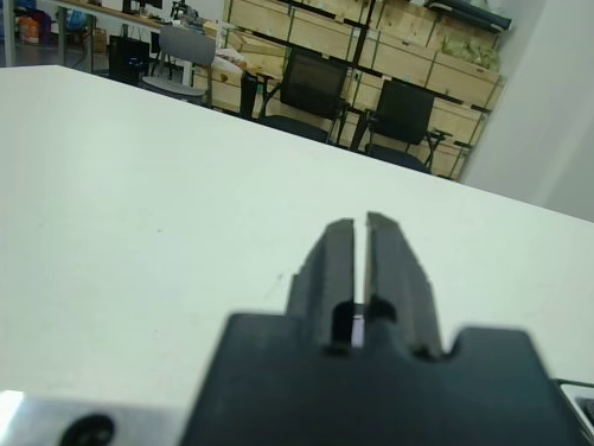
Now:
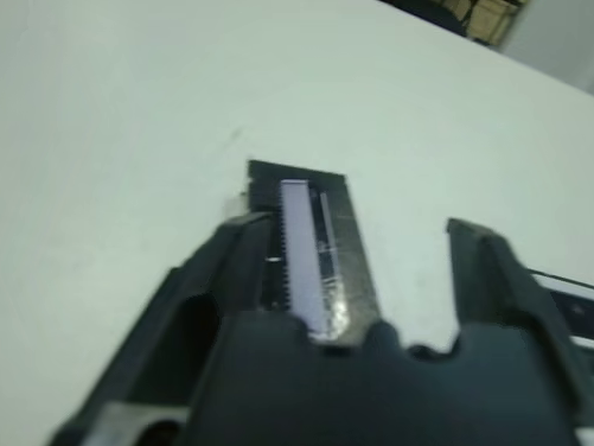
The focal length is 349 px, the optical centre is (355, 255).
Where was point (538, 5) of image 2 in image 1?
[486, 145]
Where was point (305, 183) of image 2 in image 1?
[357, 318]
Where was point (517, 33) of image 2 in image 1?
[472, 168]
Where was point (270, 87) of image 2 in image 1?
[299, 232]
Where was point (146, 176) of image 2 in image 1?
[205, 325]
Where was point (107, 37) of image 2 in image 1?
[156, 202]
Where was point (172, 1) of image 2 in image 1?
[207, 170]
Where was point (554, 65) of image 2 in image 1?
[510, 190]
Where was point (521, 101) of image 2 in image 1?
[506, 224]
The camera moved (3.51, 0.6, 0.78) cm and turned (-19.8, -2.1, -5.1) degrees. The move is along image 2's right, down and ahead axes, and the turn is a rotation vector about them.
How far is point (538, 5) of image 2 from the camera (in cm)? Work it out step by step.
Same point in image 1: (486, 145)
Lens distortion: small
Corrected for the turn = (486, 145) rotated by (19.8, 2.1, 5.1) degrees = (545, 3)
Shift in x = 545 - 538 = 7 px, too small to triangulate
Depth ~ 219.2 cm
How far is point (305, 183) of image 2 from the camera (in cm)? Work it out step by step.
Same point in image 1: (357, 318)
Lens distortion: small
Corrected for the turn = (357, 318) rotated by (19.8, 2.1, 5.1) degrees = (370, 197)
Shift in x = 370 - 305 = 65 px
Pixels from centre = 370 - 355 = 15 px
Depth = (focal length * move right - pixels from centre * move ahead) / shift = (349 * 3.51 - 15 * 0.78) / 65 = (1224.99 - 11.7) / 65 = 1213.29 / 65 = 18.7 cm
